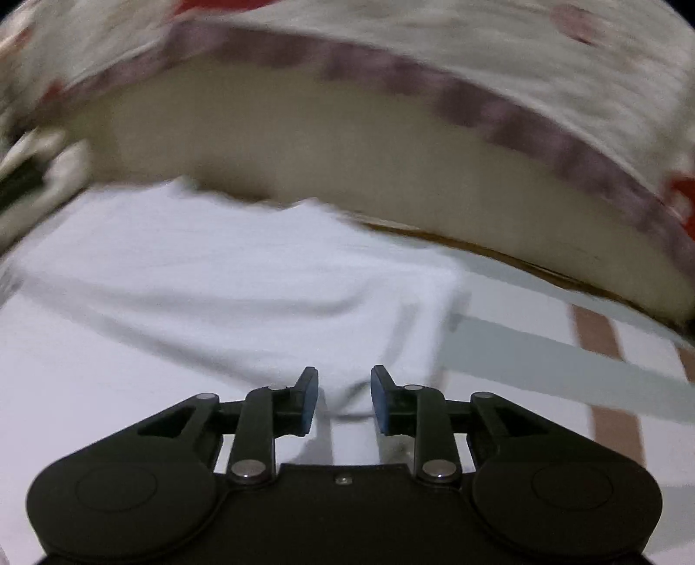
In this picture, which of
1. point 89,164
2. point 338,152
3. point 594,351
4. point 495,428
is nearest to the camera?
point 495,428

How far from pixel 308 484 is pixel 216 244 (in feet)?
0.97

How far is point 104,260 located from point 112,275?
38 mm

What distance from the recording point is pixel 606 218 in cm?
25.0

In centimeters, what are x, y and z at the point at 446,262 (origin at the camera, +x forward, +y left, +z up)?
(29.4, -10.0, 3.7)

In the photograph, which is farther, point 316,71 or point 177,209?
point 177,209

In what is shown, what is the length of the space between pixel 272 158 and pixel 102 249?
0.23m

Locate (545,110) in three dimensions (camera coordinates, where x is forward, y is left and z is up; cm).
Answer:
(20.6, -18.0, 16.9)

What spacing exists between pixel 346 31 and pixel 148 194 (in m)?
0.32

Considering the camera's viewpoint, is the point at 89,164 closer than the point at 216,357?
No

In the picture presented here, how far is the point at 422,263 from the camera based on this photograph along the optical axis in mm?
292

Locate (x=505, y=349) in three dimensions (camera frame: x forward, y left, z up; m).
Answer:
(0.247, -0.139, -0.040)

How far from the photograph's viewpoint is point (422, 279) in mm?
266

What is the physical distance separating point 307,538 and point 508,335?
26.8 cm

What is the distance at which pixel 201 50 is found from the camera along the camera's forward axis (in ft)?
0.74

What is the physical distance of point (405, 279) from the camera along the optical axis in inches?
10.54

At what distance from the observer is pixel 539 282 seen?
318mm

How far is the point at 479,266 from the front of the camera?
0.33 metres

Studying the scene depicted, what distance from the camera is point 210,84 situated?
303mm

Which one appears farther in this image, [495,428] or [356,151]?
[356,151]

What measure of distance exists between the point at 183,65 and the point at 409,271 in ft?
1.24

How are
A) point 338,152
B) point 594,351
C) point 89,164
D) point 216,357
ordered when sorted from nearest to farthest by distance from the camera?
point 216,357
point 594,351
point 338,152
point 89,164

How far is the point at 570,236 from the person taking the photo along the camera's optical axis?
28.6cm
